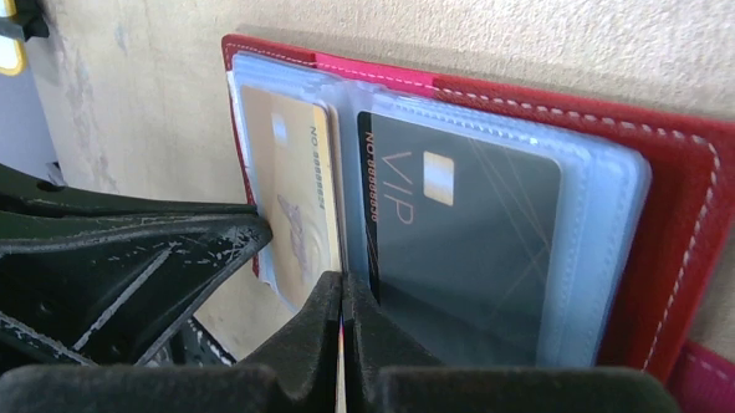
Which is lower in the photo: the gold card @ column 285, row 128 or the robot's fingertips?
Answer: The robot's fingertips are lower in the photo.
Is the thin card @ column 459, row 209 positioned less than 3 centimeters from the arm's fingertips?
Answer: No
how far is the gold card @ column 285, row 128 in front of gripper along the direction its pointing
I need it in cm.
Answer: 3.4 centimeters from the fingertips.
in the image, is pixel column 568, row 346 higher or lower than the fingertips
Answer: Pixel column 568, row 346 is lower in the image.
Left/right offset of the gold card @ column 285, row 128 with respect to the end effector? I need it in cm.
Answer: 1.7 centimeters left, more or less.
